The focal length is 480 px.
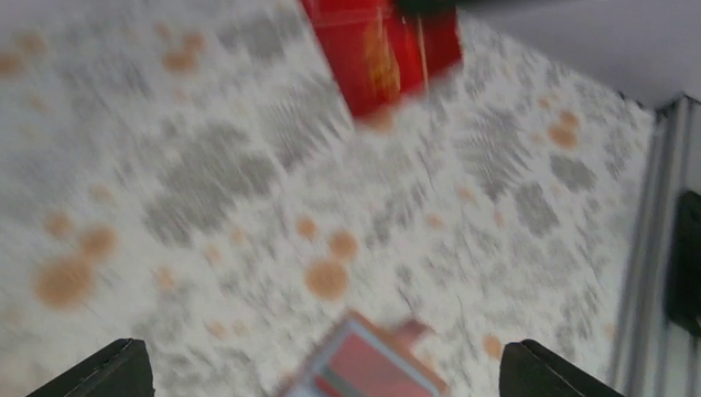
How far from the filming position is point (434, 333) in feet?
1.43

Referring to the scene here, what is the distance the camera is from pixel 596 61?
77.2 centimetres

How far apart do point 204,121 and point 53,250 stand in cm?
19.4

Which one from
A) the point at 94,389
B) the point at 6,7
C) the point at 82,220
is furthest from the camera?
the point at 6,7

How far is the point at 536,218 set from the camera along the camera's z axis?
0.54 meters

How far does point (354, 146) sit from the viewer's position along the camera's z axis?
0.53 meters

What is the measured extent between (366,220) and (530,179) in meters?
0.22

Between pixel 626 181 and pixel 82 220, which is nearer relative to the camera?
pixel 82 220

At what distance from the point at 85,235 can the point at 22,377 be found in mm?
120

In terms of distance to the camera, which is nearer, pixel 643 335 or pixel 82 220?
pixel 82 220

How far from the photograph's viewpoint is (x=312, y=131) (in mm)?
528

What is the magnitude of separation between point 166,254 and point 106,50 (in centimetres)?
26.7

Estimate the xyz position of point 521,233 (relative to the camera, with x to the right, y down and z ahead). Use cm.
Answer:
(18.3, 3.7, 52.5)

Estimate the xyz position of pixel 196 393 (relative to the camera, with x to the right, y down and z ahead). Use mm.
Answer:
(-117, 148, 355)

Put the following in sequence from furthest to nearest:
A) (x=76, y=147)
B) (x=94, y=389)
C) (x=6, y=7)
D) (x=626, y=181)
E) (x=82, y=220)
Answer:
(x=626, y=181) > (x=6, y=7) > (x=76, y=147) > (x=82, y=220) > (x=94, y=389)

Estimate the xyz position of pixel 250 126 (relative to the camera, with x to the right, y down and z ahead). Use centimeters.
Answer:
(-10.8, -7.8, 51.0)

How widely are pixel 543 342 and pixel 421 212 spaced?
0.550ft

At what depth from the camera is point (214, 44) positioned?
56.5 cm

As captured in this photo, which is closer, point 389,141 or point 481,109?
point 389,141

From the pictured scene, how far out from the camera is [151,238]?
0.41 meters

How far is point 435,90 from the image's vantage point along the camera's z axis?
61.8 cm

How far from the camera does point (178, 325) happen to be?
378 millimetres

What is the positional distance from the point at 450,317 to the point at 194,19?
458mm
